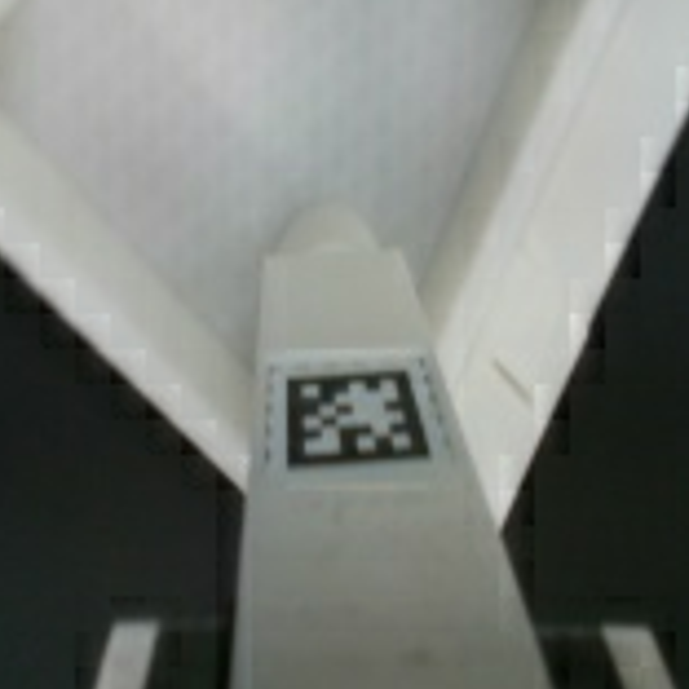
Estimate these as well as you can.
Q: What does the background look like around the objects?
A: Plain and very dark, almost black
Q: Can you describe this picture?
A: A pale bar with a square black-and-white marker on it reaches toward the corner of a light-coloured framed panel, against a dark background.
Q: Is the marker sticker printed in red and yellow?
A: No, the marker is black and white.
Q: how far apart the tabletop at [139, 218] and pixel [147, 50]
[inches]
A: 0.9
